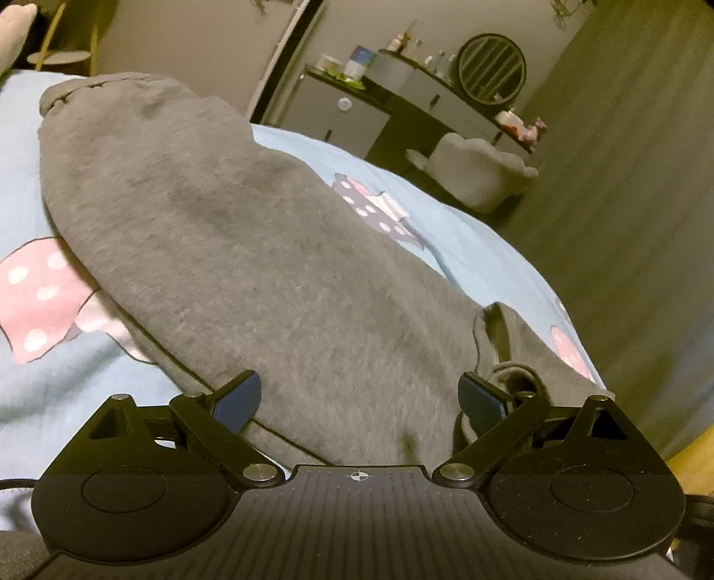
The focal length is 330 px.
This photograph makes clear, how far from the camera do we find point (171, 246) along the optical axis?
168 millimetres

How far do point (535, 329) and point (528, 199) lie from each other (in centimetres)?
123.2

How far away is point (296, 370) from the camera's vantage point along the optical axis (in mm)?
169

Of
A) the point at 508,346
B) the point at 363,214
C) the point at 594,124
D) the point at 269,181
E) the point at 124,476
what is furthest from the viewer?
the point at 594,124

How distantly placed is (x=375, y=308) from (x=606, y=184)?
4.576 ft

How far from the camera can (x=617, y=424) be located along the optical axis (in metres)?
0.067

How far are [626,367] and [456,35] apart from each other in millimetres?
1664

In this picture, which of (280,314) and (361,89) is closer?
(280,314)

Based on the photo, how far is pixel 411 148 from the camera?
1412 mm

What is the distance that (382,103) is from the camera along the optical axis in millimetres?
1228

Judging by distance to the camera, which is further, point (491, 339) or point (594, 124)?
point (594, 124)

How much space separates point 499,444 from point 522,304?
1.567 feet

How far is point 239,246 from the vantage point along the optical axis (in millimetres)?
198

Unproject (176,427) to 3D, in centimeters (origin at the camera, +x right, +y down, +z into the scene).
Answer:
(-5.4, 3.8, 8.0)

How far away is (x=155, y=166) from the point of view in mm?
195

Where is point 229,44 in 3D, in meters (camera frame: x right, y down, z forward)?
(-0.650, -1.206, 1.168)

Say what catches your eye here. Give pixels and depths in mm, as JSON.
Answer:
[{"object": "blue bed", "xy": [482, 241], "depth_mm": 592}]

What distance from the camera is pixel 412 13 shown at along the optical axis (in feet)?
3.820
